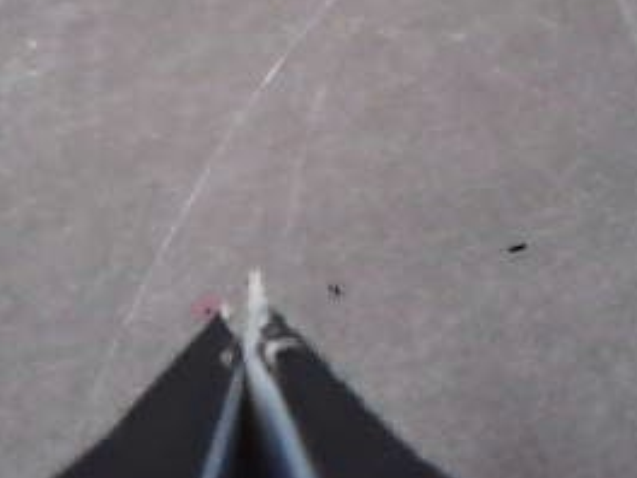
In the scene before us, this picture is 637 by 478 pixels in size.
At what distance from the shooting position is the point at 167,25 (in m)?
0.444

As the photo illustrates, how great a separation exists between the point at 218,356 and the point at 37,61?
0.354 metres

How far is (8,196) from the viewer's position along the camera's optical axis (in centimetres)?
37.0

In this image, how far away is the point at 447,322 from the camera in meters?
0.292

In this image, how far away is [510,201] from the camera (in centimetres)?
32.3

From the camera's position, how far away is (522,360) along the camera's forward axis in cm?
27.8

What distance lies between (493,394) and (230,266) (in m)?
0.090

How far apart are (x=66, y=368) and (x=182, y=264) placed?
0.155ft

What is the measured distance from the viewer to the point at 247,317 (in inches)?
4.96

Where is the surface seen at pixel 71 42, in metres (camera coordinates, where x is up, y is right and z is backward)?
(0.083, -0.104, -0.449)

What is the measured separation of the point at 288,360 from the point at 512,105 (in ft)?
0.850

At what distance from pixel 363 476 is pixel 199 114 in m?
0.307

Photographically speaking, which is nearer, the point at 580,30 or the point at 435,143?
the point at 435,143

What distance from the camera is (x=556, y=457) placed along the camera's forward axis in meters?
0.256

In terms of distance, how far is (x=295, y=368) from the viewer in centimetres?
11.2

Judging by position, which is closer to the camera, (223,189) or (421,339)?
(421,339)

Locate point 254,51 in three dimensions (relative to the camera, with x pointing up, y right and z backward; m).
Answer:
(0.072, -0.024, -0.414)

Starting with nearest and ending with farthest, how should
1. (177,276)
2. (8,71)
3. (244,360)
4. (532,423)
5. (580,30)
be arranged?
(244,360) → (532,423) → (177,276) → (580,30) → (8,71)

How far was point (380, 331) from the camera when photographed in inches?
11.57

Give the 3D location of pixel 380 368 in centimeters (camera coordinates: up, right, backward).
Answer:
(-3.3, 1.6, -28.4)

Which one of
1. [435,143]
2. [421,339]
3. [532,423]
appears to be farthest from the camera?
[435,143]

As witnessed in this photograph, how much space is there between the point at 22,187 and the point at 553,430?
20.2cm

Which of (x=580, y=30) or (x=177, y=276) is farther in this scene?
(x=580, y=30)
